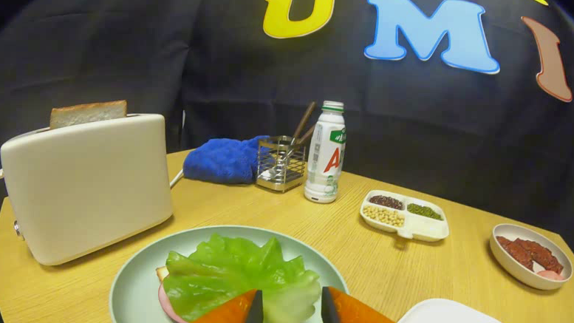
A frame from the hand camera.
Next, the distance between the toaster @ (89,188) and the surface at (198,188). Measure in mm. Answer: 283 mm
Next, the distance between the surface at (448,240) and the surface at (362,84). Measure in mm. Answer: 474 mm
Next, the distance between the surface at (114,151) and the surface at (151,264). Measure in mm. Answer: 145 mm
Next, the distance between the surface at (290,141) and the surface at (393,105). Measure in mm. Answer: 283 mm
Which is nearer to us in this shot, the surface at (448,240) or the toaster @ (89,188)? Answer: The toaster @ (89,188)
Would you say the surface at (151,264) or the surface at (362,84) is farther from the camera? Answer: The surface at (362,84)
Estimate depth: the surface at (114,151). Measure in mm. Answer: 219 mm
